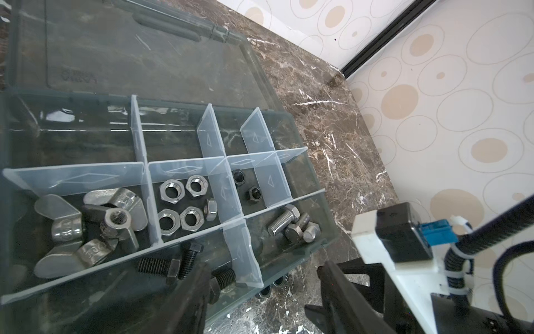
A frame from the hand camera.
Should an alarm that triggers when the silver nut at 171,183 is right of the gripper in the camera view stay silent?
Yes.
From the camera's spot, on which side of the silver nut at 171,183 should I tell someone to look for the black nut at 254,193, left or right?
Right.
